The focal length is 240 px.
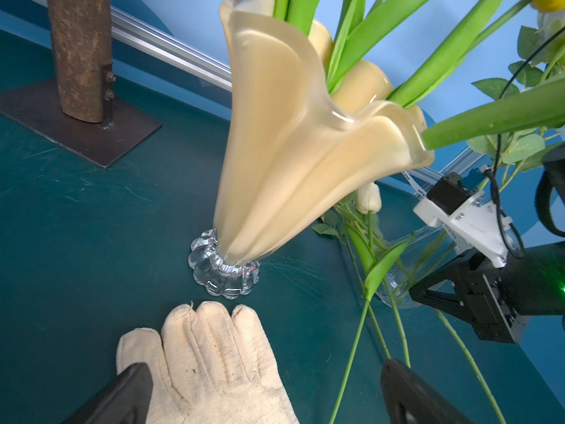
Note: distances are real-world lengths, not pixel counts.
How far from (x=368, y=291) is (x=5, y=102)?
485mm

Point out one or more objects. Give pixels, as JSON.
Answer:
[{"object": "clear vase", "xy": [406, 272]}]

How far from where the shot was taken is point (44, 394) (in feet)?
0.482

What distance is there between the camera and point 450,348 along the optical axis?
15.91 inches

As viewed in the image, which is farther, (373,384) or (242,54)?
(373,384)

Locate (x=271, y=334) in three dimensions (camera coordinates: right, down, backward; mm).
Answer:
(-13, 128, -258)

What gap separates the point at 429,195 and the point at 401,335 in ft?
0.737

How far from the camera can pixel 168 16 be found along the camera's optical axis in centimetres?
39.2

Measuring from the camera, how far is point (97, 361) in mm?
171

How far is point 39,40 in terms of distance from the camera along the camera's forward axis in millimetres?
345

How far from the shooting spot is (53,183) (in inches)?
9.23

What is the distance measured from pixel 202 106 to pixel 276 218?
0.371 meters

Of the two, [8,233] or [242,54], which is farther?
[8,233]

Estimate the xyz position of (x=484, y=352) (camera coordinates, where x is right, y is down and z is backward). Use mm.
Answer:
(374, 244, -449)

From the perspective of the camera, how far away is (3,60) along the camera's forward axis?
0.972ft

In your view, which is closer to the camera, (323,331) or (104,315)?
(104,315)

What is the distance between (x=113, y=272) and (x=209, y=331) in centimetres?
10.6

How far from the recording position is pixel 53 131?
26.7 centimetres
